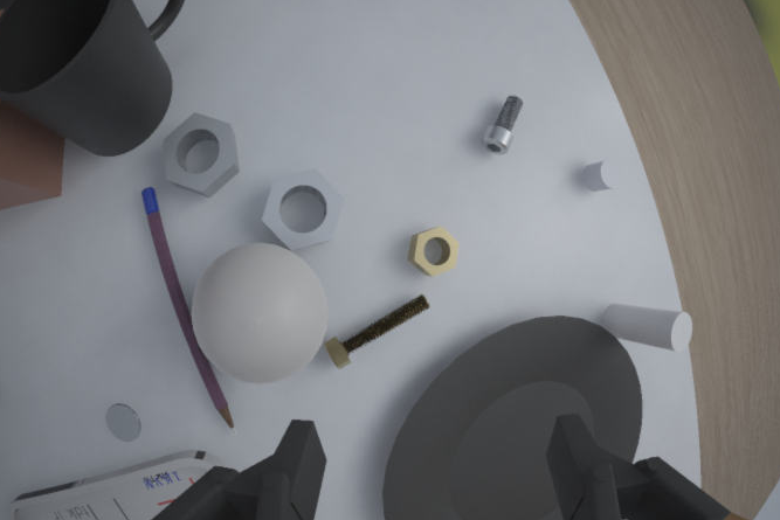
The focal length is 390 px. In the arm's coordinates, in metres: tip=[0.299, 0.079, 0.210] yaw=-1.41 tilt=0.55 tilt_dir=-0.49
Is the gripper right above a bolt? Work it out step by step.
Bolt: pixel (373, 331)
Where the gripper would land: (359, 349)
Error right in the image: about 0.007 m
Error up in the image: about 0.012 m
Image right, in the arm's axes = (cos(yaw), sin(yaw)) = (cos(-1.41), sin(-1.41)) = (0.160, -0.987)
Image up, in the arm's axes = (-sin(yaw), cos(yaw)) = (0.987, 0.160)
Move = error right * image right + error up * image up = 0.007 * (0.160, -0.987) + 0.012 * (0.987, 0.160) = (0.013, -0.005) m
New position = tip + move = (0.299, 0.079) + (0.013, -0.005) = (0.312, 0.074) m
Length of the move = sqrt(0.013^2 + (-0.005)^2) = 0.014 m
Lined up (within 0.02 m)? 0.014 < 0.02, so yes
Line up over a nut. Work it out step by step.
Nut: pixel (446, 255)
Where the gripper would land: (359, 349)
Error right in the image: about 0.052 m
Error up in the image: about 0.054 m
Image right, in the arm's axes = (cos(yaw), sin(yaw)) = (cos(-1.41), sin(-1.41)) = (0.160, -0.987)
Image up, in the arm's axes = (-sin(yaw), cos(yaw)) = (0.987, 0.160)
Move = error right * image right + error up * image up = 0.052 * (0.160, -0.987) + 0.054 * (0.987, 0.160) = (0.062, -0.043) m
New position = tip + move = (0.299, 0.079) + (0.062, -0.043) = (0.361, 0.036) m
Length of the move = sqrt(0.062^2 + (-0.043)^2) = 0.075 m
Lined up already (within 0.02 m)? 0.075 >= 0.02, so no
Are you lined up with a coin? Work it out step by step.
Coin: pixel (123, 422)
Where the gripper would land: (359, 349)
Error right in the image: about -0.153 m
Error up in the image: about -0.040 m
Image right, in the arm's axes = (cos(yaw), sin(yaw)) = (cos(-1.41), sin(-1.41)) = (0.160, -0.987)
Image up, in the arm's axes = (-sin(yaw), cos(yaw)) = (0.987, 0.160)
Move = error right * image right + error up * image up = -0.153 * (0.160, -0.987) + (-0.040) * (0.987, 0.160) = (-0.064, 0.145) m
New position = tip + move = (0.299, 0.079) + (-0.064, 0.145) = (0.235, 0.224) m
Length of the move = sqrt((-0.064)^2 + 0.145^2) = 0.158 m
Lined up (within 0.02 m)? 0.158 >= 0.02, so no
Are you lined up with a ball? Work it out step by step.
Ball: pixel (259, 313)
Where the gripper would land: (359, 349)
Error right in the image: about -0.050 m
Error up in the image: about 0.032 m
Image right, in the arm's axes = (cos(yaw), sin(yaw)) = (cos(-1.41), sin(-1.41)) = (0.160, -0.987)
Image up, in the arm's axes = (-sin(yaw), cos(yaw)) = (0.987, 0.160)
Move = error right * image right + error up * image up = -0.050 * (0.160, -0.987) + 0.032 * (0.987, 0.160) = (0.024, 0.054) m
New position = tip + move = (0.299, 0.079) + (0.024, 0.054) = (0.323, 0.133) m
Length of the move = sqrt(0.024^2 + 0.054^2) = 0.059 m
Lined up (within 0.02 m)? 0.059 >= 0.02, so no
